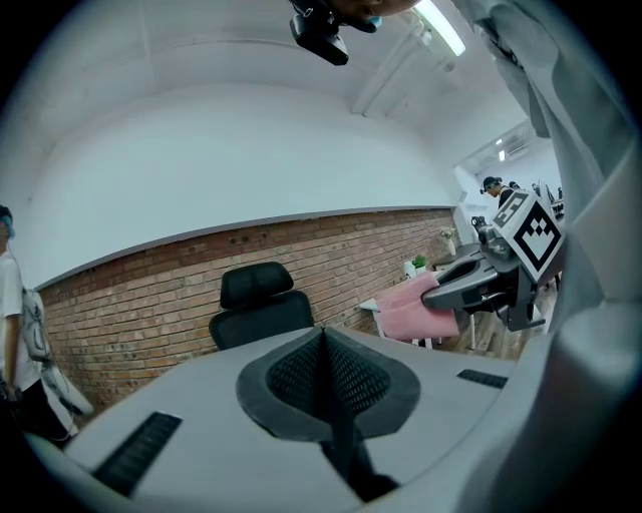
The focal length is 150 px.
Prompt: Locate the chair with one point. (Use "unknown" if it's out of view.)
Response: (259, 302)

